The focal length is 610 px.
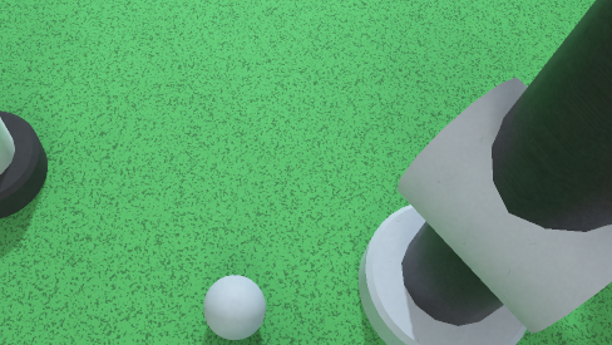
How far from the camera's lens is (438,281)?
385 millimetres

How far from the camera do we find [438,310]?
41.3cm

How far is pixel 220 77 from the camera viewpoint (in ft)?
1.76

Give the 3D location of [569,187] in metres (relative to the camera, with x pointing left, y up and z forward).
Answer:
(-0.106, -0.005, 0.263)

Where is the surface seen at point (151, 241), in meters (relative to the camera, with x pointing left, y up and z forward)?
(0.118, -0.053, 0.462)

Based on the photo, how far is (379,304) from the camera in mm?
428

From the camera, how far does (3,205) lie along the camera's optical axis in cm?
43.6

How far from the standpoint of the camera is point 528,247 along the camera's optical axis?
0.963 ft

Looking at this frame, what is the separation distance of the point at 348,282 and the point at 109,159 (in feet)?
0.70

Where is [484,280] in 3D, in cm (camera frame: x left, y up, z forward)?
(-8.9, -5.4, 32.7)

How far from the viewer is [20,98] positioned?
1.654ft

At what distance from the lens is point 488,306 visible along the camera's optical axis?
38.7 cm

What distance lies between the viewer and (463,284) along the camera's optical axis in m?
0.37
